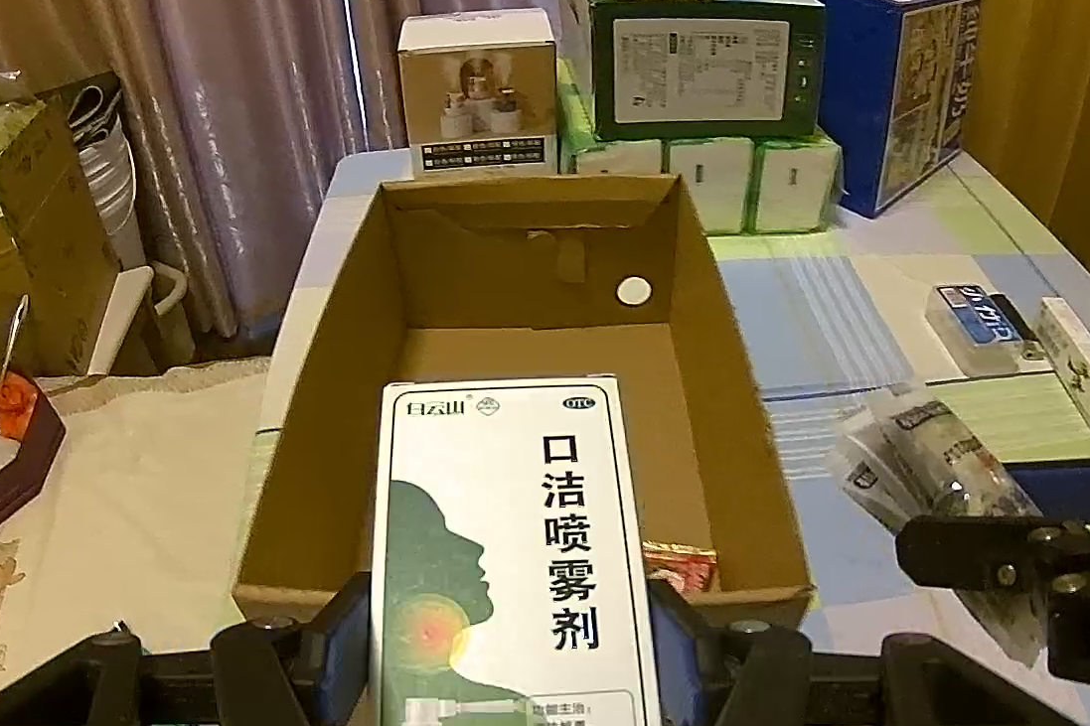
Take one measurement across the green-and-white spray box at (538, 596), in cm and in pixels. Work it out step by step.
Physical size ~ 5.3 cm
Endpoints: (373, 605), (647, 591)
Size in pixels = sqrt((647 - 373)**2 + (605 - 591)**2) = 274 px
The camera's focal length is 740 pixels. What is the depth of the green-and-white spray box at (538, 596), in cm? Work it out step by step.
Depth = focal length * physical size / size in pixels = 740 * 5.3 / 274 = 14.3 cm
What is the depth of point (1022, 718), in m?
0.07
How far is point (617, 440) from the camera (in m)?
0.16
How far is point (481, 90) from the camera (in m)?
0.60
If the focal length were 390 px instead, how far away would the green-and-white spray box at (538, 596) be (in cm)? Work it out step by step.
Depth = focal length * physical size / size in pixels = 390 * 5.3 / 274 = 7.5 cm
